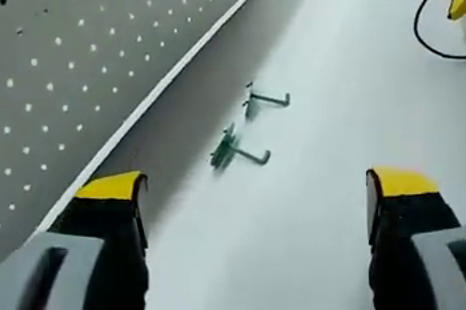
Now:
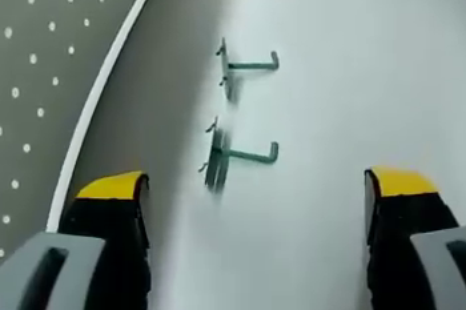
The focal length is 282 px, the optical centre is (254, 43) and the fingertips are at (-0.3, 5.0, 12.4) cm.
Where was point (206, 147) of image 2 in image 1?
[218, 140]
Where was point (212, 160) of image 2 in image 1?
[221, 149]
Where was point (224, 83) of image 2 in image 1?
[246, 105]
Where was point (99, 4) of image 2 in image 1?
[158, 48]
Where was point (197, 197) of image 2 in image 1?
[205, 173]
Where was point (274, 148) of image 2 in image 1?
[267, 154]
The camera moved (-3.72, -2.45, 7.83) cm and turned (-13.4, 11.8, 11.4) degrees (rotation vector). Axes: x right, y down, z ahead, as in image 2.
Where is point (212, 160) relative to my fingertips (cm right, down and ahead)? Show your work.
In image 1: (221, 149)
Lens distortion: small
With the camera's turn undone = (221, 149) rotated by (13.4, -11.8, -11.4) degrees = (179, 91)
Disparity in y = 91 − 160 = -69 px
Pixels from centre = 91 − 43 = 48 px
Depth = (focal length × move down − pixels from centre × move ahead) / disparity = (282 × (-2.45) − 48 × 7.83) / (-69) = (-690.9 − 375.84) / (-69) = -1066.74 / (-69) = 15.5 cm
Right of the camera ≈ -2.5 cm
Down from the camera ≈ 6.9 cm
Offset = (right, down, depth) − fingertips = (-2.5, 6.9, 15.5) − (-0.3, 5.0, 12.4) = (-2.2, 1.9, 3.1) cm
Between the fingers? no
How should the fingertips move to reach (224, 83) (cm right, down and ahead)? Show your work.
In image 1: (246, 105)
Lens distortion: small
With the camera's turn undone = (246, 105) rotated by (13.4, -11.8, -11.4) degrees = (194, 45)
Disparity in y = 45 − 83 = -38 px
Pixels from centre = 45 − 43 = 2 px
Depth = (focal length × move down − pixels from centre × move ahead) / disparity = (282 × (-2.45) − 2 × 7.83) / (-38) = (-690.9 − 15.66) / (-38) = -706.56 / (-38) = 18.6 cm
Right of the camera = (x − centre x) × depth / focal length = (224 − 254) × 18.6 / 282 = -2.0 cm
Down from the camera = (y − centre y) × depth / focal length = (83 − 43) × 18.6 / 282 = 2.6 cm
Offset = (right, down, depth) − fingertips = (-2.0, 2.6, 18.6) − (-0.3, 5.0, 12.4) = (-1.7, -2.4, 6.2) cm
Between the fingers? no
